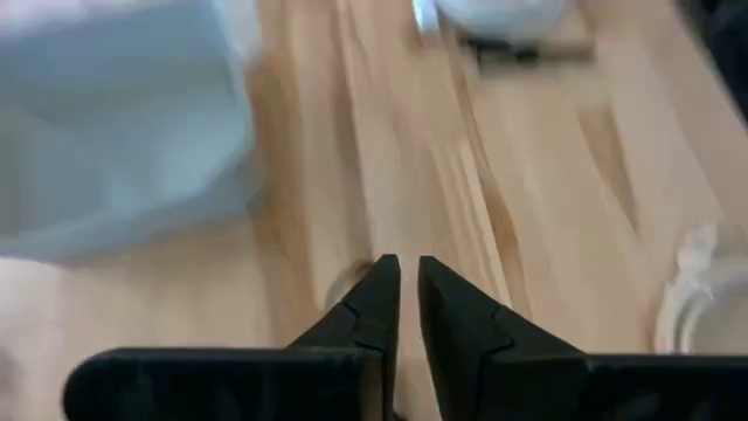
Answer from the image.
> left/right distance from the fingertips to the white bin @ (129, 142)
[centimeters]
20.5 centimeters left or so.
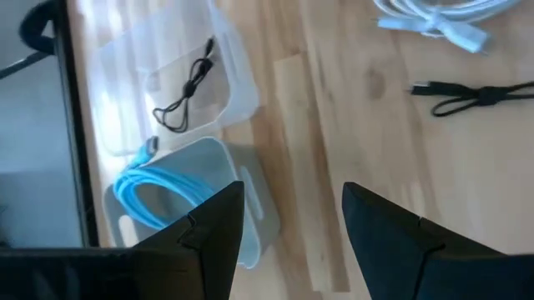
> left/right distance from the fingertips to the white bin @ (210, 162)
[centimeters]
8.8 centimeters left or so.
